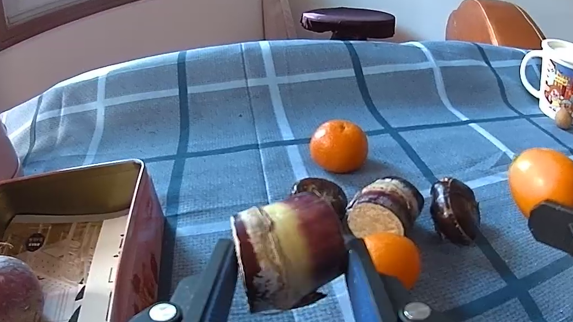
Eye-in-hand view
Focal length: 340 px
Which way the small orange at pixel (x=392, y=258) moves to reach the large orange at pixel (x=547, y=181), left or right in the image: right.
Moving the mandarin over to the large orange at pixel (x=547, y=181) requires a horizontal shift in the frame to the right.
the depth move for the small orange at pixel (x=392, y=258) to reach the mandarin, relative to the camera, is farther
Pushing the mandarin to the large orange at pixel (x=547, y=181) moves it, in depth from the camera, closer
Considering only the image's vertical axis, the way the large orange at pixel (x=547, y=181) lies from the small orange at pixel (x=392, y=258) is up.
